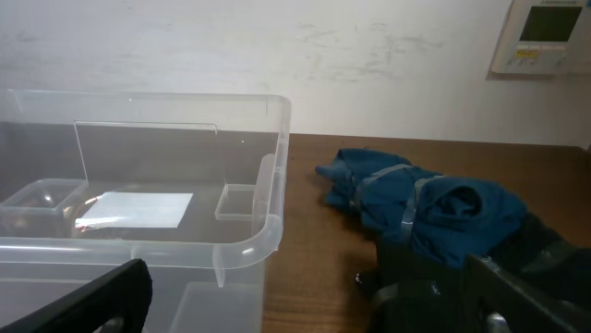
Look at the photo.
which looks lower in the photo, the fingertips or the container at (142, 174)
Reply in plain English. In the photo, the fingertips appear lower than the container at (142, 174).
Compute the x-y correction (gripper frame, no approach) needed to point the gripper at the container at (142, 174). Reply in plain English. Go 0.22 metres left and 0.12 metres down.
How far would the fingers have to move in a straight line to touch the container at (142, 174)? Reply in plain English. Distance is 0.41 metres.
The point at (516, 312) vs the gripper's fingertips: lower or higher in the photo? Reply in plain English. In the photo, the point at (516, 312) appears lower than the gripper's fingertips.
